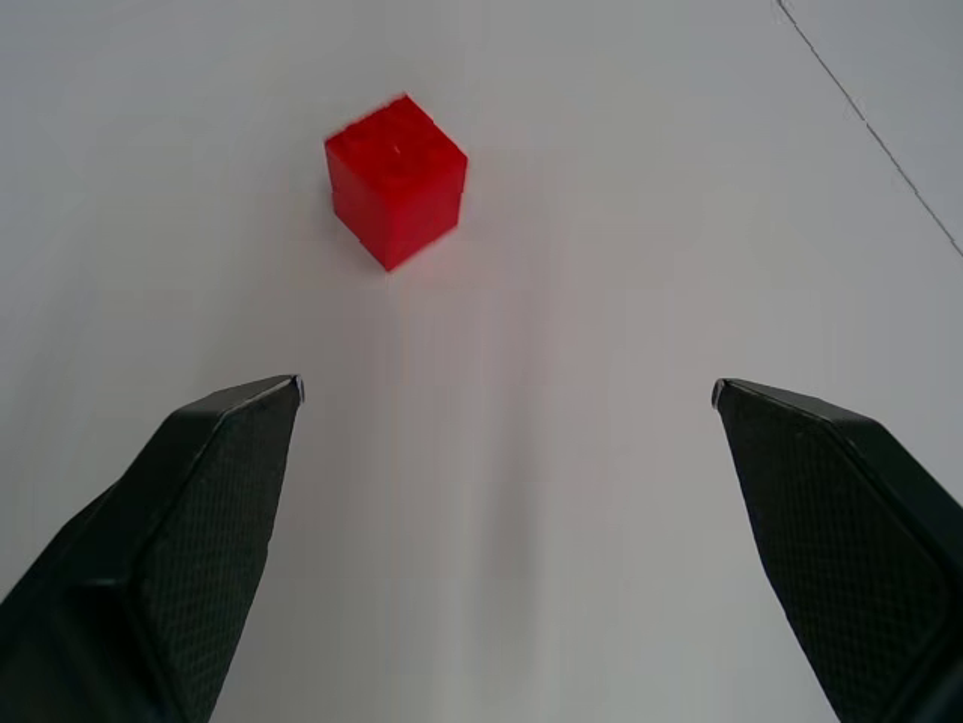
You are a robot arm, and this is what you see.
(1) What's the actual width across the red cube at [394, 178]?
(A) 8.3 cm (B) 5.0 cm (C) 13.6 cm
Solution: B
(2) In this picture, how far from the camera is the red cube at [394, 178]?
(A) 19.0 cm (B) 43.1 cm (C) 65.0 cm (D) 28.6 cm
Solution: A
